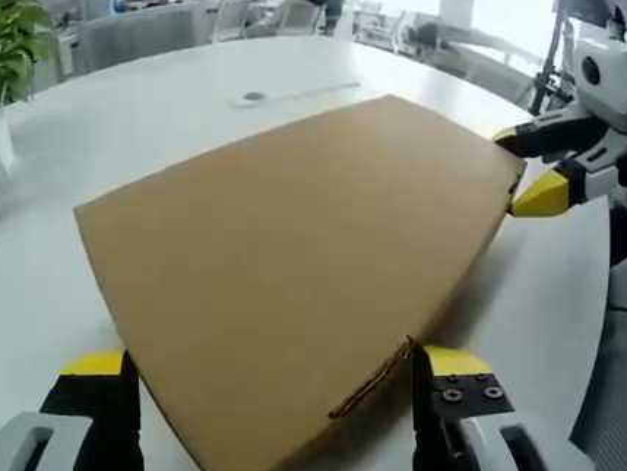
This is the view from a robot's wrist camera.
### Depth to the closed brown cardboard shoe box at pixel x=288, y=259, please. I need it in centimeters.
Approx. 12.6cm.

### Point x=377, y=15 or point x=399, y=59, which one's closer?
Point x=399, y=59.

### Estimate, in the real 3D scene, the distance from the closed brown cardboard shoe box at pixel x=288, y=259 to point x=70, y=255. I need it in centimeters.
Approx. 22.2cm.

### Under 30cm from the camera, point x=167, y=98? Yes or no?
No.

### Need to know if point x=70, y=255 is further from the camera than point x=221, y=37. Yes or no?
No.

